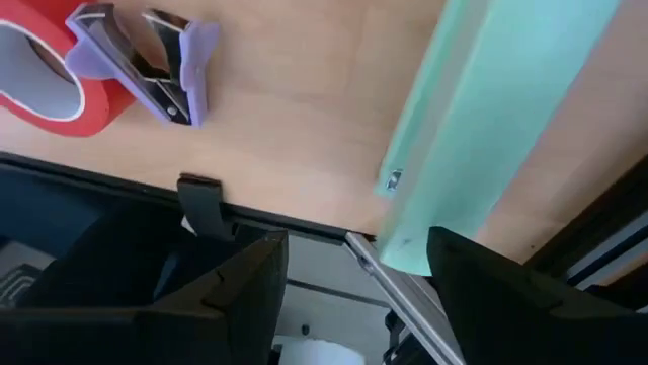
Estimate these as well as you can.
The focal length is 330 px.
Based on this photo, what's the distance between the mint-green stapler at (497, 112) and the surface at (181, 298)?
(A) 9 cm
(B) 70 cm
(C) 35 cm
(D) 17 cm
A

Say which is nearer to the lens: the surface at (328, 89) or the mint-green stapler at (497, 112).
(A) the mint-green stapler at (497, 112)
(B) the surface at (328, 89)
A

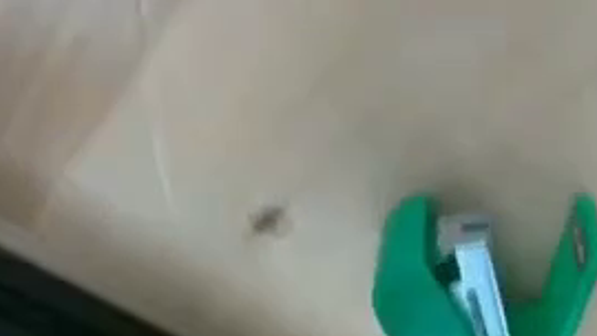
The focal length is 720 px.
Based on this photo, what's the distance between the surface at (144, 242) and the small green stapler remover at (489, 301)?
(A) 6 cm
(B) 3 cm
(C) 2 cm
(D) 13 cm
A

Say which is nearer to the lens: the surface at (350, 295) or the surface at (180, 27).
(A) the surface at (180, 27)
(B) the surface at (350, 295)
A

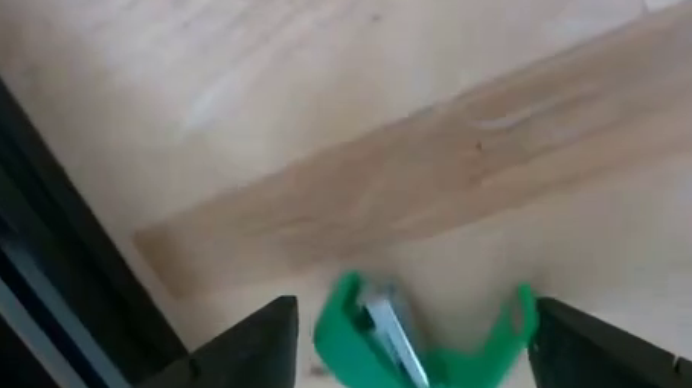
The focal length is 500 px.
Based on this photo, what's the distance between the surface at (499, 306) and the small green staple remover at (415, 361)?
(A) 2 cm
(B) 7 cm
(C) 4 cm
A

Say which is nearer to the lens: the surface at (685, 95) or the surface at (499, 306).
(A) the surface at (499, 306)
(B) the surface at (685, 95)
B

